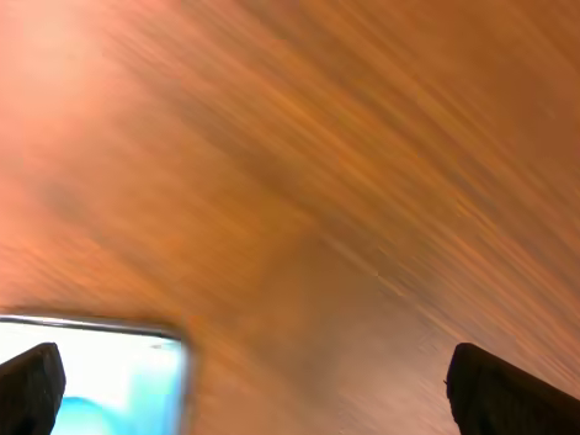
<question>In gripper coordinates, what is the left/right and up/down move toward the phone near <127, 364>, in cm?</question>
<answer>left: 4.8; down: 3.8</answer>
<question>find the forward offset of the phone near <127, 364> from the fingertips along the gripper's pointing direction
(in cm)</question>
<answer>3.7</answer>
